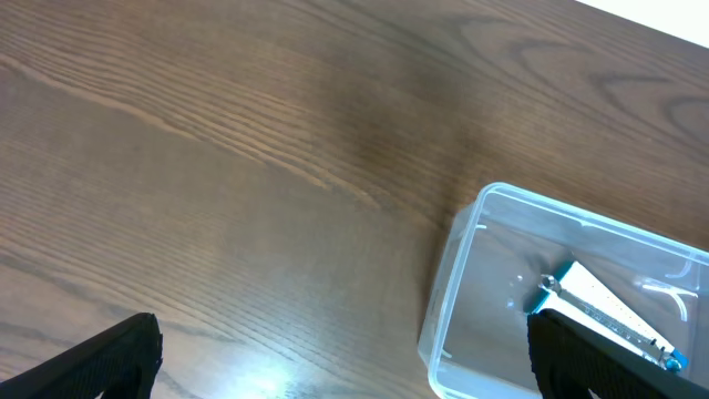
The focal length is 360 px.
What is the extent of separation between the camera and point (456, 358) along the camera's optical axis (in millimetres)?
374

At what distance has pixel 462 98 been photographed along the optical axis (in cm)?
43.3

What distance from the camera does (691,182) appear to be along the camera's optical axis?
1.419ft

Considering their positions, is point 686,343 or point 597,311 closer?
point 597,311

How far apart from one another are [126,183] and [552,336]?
424 millimetres

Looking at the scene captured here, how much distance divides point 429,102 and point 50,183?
0.43m

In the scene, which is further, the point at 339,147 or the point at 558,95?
the point at 558,95

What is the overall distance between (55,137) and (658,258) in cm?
66.5

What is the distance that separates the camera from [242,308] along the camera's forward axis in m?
0.37

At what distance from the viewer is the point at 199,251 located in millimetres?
378

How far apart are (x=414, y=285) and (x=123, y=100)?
38.5 centimetres

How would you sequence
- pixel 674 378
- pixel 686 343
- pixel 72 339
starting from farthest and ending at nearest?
pixel 686 343 → pixel 72 339 → pixel 674 378

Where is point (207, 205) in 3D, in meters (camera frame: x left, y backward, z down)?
(0.161, -0.387, 0.006)

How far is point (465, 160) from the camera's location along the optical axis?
418 mm

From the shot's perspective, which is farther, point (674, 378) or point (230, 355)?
point (230, 355)

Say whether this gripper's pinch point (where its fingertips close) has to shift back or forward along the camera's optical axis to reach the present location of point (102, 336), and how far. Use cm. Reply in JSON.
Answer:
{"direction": "back", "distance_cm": 1.9}

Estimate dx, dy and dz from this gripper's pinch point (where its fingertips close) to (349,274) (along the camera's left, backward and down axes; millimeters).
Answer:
(7, -289, 45)

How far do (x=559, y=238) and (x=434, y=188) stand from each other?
14.9 cm

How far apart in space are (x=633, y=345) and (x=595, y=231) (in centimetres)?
13.2

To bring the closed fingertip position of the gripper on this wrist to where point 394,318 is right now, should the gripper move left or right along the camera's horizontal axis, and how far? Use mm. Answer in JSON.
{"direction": "right", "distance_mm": 40}

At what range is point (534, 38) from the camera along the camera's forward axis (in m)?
0.46

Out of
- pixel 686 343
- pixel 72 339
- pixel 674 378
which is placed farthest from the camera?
pixel 686 343

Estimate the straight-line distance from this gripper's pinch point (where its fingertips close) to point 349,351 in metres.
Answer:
0.30

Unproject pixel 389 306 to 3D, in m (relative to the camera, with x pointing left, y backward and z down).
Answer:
(-0.034, -0.381, 0.113)

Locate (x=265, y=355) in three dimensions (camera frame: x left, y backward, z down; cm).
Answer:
(9.3, -36.3, 15.7)

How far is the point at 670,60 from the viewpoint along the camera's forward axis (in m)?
0.46

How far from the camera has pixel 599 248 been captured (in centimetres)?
39.7
